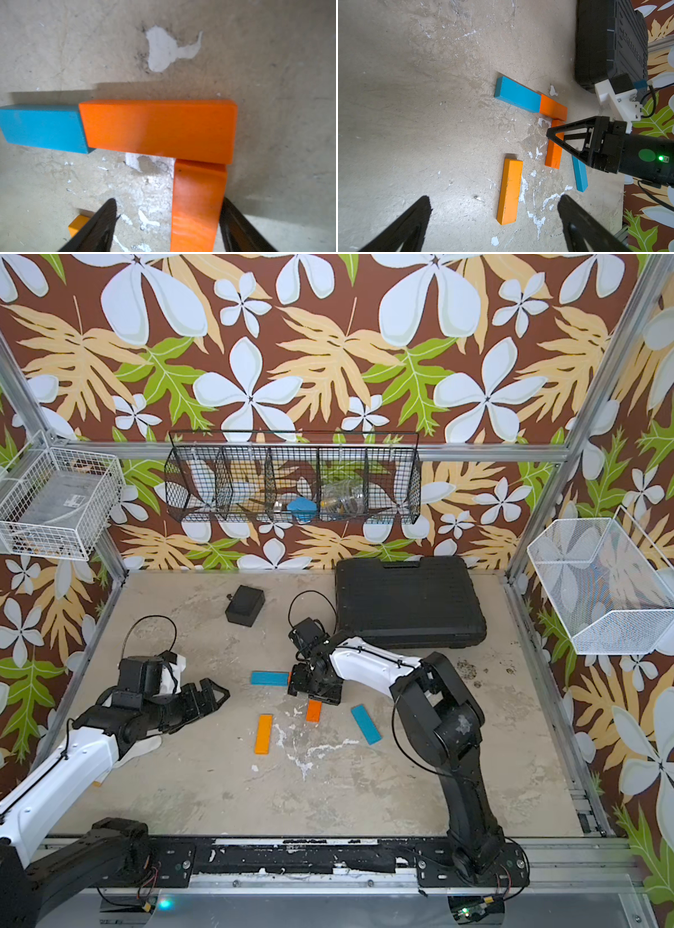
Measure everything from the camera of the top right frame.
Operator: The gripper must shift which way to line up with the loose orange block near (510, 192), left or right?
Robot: Right
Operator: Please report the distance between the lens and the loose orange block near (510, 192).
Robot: 21.2 cm
